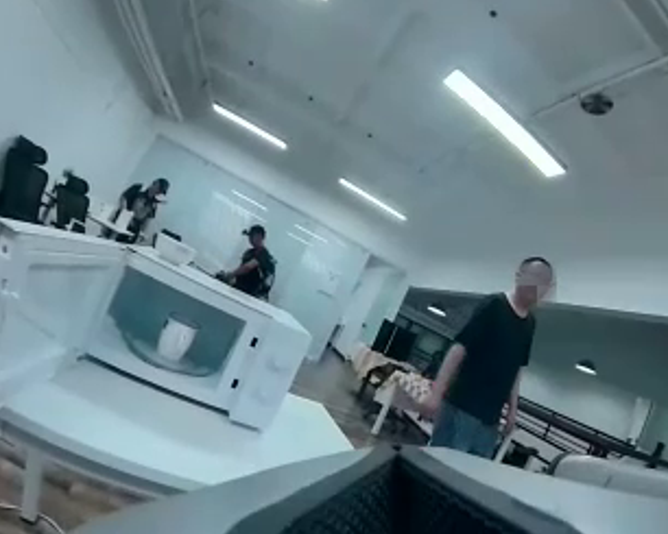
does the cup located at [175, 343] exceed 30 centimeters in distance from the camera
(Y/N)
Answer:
Y
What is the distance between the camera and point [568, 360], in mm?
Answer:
Approximately 5902 millimeters
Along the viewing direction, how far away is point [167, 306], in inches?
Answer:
Approximately 32.6 inches
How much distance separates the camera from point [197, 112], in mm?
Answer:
Approximately 5563 millimeters
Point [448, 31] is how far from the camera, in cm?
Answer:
Approximately 252.6 centimeters
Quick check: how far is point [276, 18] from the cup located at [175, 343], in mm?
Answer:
Approximately 4214 millimeters
